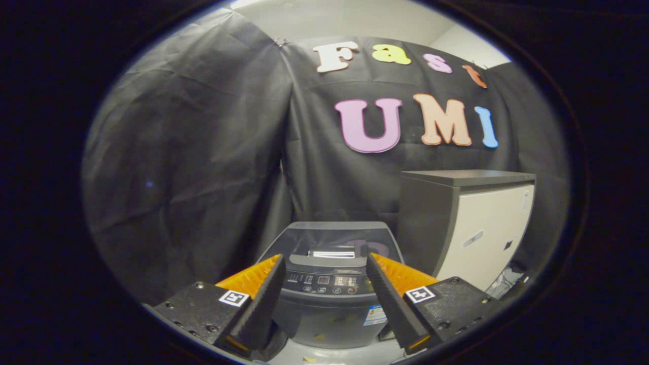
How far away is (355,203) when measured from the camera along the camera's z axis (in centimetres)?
80.7

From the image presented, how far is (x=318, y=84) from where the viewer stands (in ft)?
2.299

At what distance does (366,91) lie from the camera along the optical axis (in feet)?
2.169

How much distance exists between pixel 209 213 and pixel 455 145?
1.047 metres

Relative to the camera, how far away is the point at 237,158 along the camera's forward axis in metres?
0.470

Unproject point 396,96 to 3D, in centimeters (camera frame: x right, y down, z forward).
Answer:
(32.6, -51.2, 63.5)

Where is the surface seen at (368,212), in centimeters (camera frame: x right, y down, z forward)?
(19.6, 13.1, 80.1)

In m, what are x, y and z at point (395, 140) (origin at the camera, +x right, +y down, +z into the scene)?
(0.307, -0.257, 0.695)

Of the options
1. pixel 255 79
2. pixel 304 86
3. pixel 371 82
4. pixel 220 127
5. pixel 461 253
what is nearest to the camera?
pixel 461 253

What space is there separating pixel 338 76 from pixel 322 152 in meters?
0.486

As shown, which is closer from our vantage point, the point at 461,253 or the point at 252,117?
the point at 461,253

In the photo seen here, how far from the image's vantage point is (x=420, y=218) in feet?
1.171

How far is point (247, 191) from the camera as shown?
20.31 inches

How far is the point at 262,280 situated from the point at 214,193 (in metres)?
0.412

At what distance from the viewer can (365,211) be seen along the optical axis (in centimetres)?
80.4

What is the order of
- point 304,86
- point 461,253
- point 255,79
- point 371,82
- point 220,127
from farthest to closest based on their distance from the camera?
point 304,86 → point 371,82 → point 255,79 → point 220,127 → point 461,253

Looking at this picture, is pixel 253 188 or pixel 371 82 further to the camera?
pixel 371 82

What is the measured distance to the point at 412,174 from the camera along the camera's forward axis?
39.5 centimetres

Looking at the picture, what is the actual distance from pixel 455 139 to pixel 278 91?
0.904 m

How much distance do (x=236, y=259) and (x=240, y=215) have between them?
0.171 meters

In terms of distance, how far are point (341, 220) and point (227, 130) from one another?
0.691 m

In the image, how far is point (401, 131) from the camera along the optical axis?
67.8 cm
